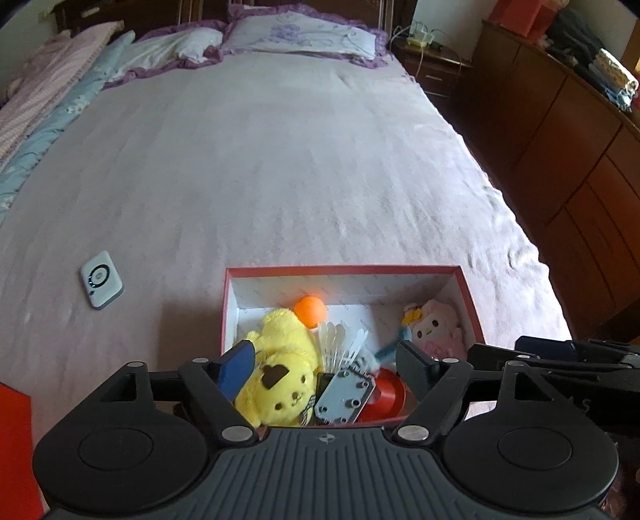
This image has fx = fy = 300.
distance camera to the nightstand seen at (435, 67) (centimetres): 118
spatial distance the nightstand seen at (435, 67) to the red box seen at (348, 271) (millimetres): 1446
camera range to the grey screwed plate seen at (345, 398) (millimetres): 301
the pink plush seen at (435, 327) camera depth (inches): 14
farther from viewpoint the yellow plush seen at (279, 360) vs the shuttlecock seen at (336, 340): shuttlecock
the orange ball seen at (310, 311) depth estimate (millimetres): 358
